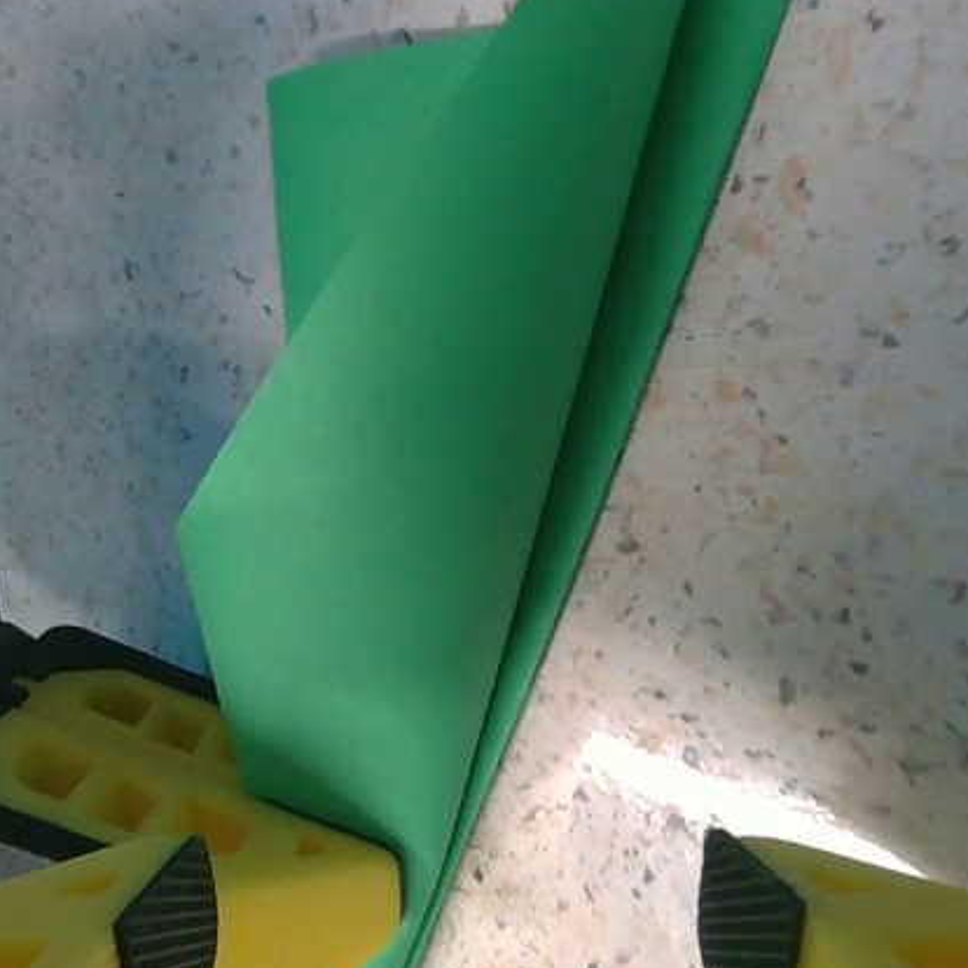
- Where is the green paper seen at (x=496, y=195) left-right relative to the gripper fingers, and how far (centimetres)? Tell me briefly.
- Roughly 0.4 cm right for the green paper.
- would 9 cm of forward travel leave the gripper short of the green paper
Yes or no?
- no
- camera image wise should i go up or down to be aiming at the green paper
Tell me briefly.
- Up, in the image.
